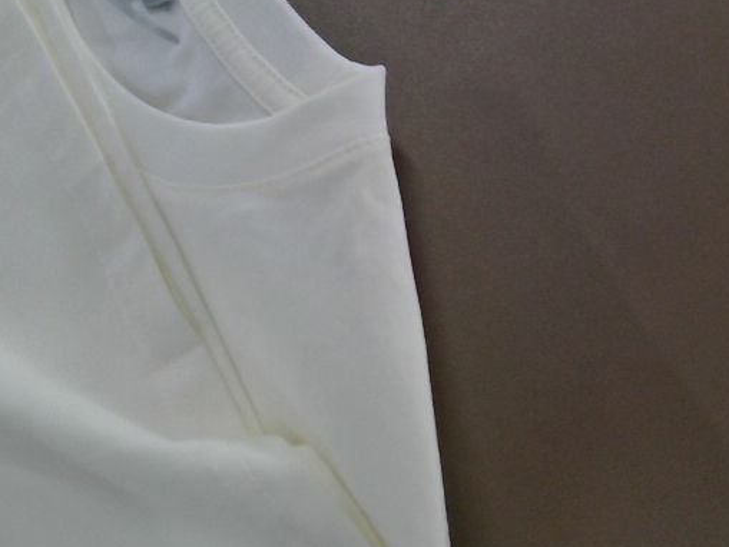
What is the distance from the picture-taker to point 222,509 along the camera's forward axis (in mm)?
207

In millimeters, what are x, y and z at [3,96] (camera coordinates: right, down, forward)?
(-125, -61, 233)

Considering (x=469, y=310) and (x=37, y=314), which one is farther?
(x=37, y=314)

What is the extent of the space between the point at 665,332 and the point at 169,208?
164 millimetres

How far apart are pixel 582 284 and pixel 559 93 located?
0.061m

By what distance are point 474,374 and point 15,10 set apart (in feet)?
0.665

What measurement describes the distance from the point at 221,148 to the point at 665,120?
0.467ft

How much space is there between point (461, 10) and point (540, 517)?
16.4 cm

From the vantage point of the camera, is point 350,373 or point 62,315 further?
point 62,315

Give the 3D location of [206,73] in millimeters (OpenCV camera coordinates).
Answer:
(-53, -68, 227)

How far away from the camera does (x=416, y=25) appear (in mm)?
222

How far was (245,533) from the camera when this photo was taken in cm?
20.4

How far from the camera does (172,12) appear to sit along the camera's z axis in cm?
23.0

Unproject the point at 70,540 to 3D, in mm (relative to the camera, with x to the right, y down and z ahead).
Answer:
(-99, 90, 224)

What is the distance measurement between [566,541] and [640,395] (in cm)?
4.9

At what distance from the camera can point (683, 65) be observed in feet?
0.674

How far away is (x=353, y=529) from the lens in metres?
0.191

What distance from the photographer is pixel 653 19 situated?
0.684 ft

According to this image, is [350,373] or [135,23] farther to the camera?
[135,23]

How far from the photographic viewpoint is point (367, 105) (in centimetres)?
21.7

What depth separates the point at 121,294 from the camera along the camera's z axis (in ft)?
0.745
